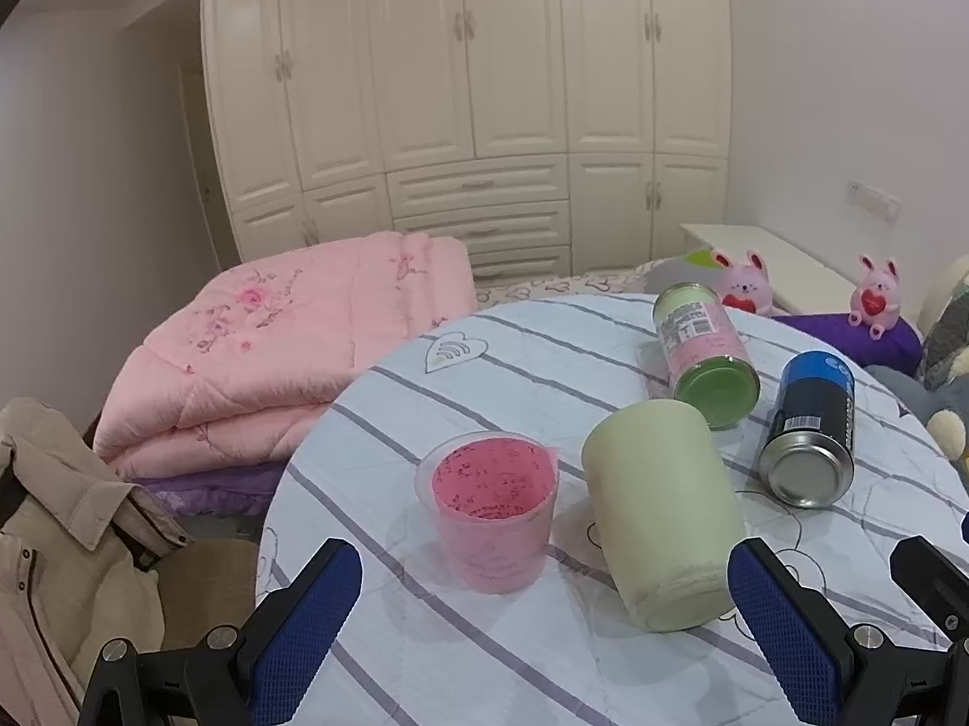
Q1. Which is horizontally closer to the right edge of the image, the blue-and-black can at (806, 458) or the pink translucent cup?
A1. the blue-and-black can

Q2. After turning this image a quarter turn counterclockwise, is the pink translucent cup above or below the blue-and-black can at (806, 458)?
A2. below

